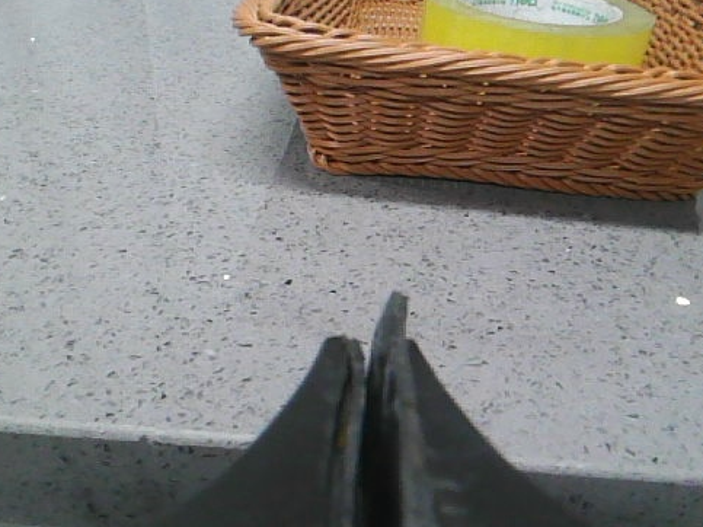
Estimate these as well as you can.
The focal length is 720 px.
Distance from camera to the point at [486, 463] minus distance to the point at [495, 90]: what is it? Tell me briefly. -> Around -18.7 centimetres, I think.
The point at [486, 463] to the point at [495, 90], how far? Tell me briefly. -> Close to 20.8 centimetres.
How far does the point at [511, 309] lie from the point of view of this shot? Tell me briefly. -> It's roughly 24.3 centimetres from the lens.
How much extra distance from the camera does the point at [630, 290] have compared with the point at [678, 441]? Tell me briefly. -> by 6.0 centimetres
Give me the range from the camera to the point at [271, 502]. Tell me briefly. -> The point at [271, 502] sits about 6.5 centimetres away.
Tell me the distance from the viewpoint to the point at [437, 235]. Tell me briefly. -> Around 28.1 centimetres.
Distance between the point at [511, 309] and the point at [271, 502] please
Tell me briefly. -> Around 18.9 centimetres.
